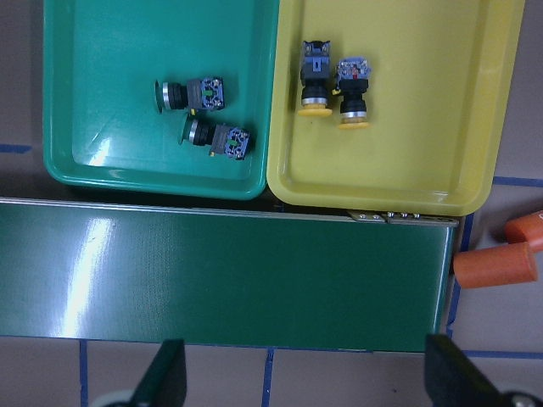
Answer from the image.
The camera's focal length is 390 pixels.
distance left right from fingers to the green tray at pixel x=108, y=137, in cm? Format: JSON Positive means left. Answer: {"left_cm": 20}
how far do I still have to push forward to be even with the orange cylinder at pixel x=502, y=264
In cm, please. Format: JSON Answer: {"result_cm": 29}
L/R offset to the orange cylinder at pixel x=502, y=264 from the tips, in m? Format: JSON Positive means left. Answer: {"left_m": -0.25}
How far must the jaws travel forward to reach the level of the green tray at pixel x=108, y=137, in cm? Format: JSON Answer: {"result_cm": 31}
